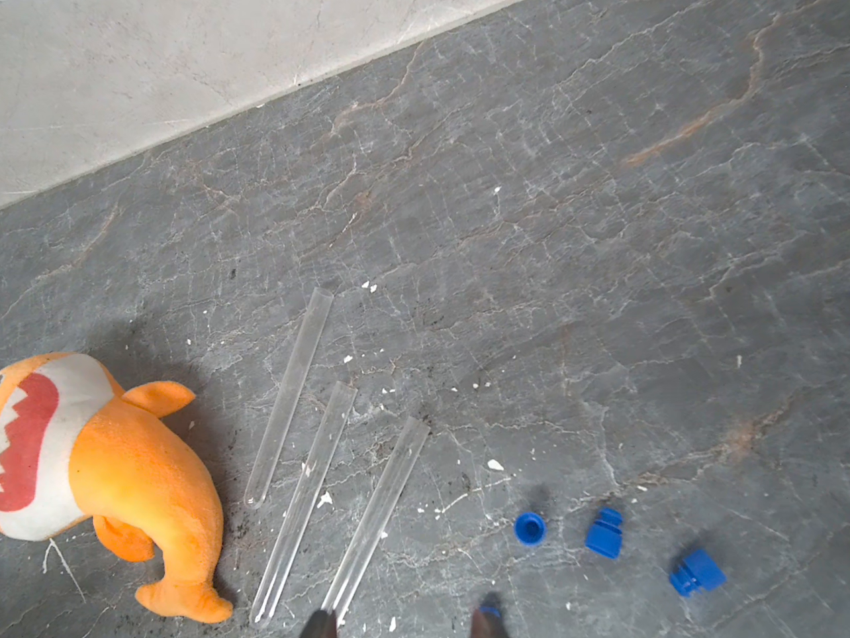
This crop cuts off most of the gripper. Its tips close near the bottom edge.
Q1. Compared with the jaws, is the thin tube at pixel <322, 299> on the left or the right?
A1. Left

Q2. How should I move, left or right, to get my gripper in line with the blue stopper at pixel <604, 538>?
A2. Right

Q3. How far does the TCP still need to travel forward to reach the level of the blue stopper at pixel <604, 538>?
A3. Roughly 10.0 centimeters

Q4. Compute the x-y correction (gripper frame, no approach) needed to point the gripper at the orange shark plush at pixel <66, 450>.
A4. 21.2 centimeters left, 7.3 centimeters down

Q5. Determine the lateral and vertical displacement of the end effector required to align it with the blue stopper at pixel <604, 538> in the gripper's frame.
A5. 9.5 centimeters right, 7.6 centimeters down

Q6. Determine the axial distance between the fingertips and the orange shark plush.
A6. Roughly 16.2 centimeters

